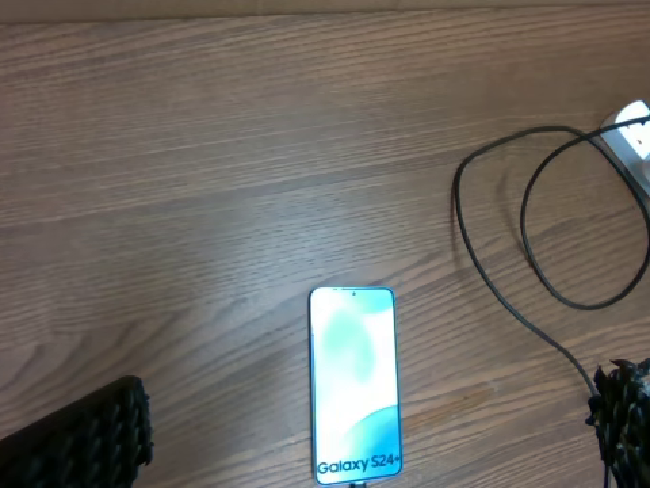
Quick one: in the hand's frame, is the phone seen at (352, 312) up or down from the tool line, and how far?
14.8 cm down

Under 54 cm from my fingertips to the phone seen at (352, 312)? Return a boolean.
True

